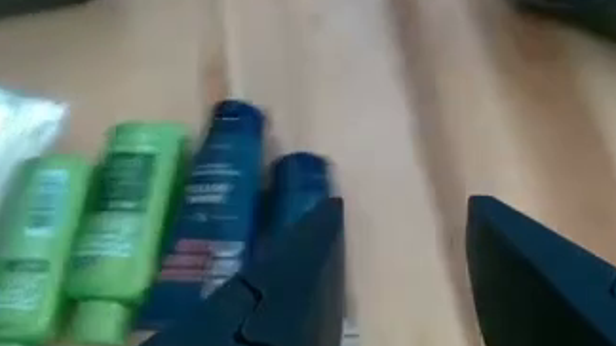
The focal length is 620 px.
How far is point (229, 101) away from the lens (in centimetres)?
28.7

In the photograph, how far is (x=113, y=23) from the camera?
13.75 inches

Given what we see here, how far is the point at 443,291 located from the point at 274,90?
13.0cm

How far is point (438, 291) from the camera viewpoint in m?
0.259

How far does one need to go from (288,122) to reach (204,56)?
0.210 feet

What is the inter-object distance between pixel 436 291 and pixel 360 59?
124 millimetres

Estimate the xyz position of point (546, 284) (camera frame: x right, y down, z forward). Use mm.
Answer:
(28, 13, 71)

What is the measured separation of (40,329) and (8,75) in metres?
0.154

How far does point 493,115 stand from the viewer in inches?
11.35

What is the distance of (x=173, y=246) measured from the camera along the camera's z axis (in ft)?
0.861

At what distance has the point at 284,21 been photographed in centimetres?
33.2

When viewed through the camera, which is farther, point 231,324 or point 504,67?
point 504,67

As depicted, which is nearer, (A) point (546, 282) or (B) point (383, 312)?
(A) point (546, 282)

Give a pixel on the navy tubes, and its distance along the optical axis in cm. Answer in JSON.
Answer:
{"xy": [234, 198], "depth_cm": 26.2}

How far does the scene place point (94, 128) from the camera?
1.052 ft

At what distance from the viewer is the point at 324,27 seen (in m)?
0.326

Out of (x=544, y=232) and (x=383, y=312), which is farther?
(x=383, y=312)

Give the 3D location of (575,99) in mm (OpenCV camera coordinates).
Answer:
(128, -35, 285)
